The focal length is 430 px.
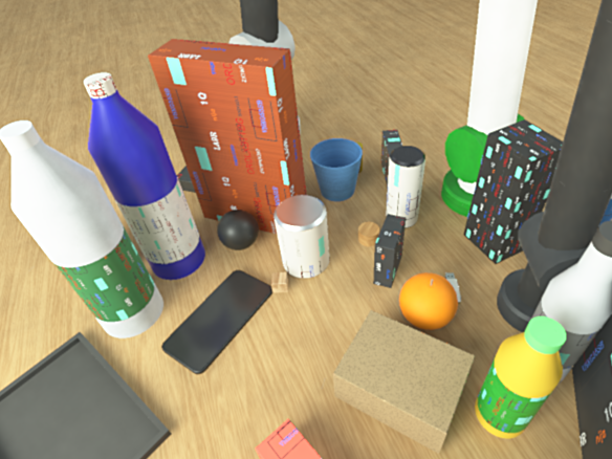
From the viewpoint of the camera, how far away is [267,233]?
73.2 cm

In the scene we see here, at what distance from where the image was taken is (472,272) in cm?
63.4

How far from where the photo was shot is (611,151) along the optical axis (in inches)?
14.45

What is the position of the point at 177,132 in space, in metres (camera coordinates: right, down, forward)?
(-0.193, -0.145, 0.646)

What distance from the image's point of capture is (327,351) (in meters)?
0.565

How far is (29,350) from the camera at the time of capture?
0.609 m

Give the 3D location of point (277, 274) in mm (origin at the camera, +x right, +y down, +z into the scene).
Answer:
(-43, 66, 638)

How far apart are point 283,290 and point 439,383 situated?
261mm

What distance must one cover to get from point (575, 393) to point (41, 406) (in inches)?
25.56

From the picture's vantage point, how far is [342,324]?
592mm

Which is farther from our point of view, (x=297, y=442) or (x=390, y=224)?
(x=390, y=224)

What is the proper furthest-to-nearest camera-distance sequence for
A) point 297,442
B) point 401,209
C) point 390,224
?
point 401,209, point 390,224, point 297,442

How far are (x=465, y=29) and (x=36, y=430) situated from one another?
1.387 m

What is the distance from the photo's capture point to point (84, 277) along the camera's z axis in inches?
20.23

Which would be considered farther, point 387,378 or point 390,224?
point 390,224

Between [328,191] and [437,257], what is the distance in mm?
220

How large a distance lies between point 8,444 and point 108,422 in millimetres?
115

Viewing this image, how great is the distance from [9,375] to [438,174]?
74.6 cm

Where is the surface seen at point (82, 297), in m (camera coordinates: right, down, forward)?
(-0.283, 0.086, 0.549)

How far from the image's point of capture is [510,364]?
1.294 ft

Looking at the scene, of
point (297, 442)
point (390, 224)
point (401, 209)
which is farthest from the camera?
point (401, 209)

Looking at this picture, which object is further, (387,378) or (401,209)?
(401,209)

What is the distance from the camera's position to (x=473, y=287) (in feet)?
2.019
